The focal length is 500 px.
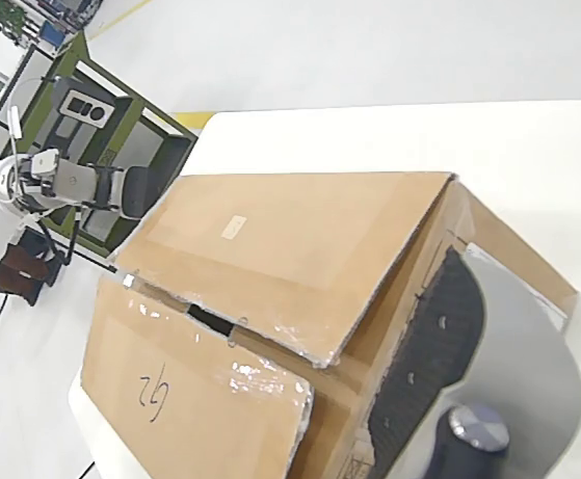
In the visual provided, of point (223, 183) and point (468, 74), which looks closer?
point (223, 183)

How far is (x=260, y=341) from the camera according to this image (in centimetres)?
30.9

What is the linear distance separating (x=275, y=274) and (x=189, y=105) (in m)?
2.604

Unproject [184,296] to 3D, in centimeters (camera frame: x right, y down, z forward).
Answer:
(-7.9, 4.2, 35.3)

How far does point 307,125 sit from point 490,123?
274 mm

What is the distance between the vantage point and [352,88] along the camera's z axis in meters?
1.751

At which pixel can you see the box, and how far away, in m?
(248,317), 0.296 m

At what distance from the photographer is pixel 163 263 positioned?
1.328ft

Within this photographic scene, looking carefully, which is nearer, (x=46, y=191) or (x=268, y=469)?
(x=268, y=469)

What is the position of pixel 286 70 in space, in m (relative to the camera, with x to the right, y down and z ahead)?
(-0.032, -0.709, 2.140)

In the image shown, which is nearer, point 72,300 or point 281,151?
point 281,151

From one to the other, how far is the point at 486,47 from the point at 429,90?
0.568 ft

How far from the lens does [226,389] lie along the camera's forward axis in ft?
0.994

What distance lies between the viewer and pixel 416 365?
0.099 m

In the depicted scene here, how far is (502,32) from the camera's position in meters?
1.403

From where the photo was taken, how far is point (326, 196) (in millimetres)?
325

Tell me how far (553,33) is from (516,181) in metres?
1.057

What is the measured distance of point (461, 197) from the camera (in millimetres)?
276
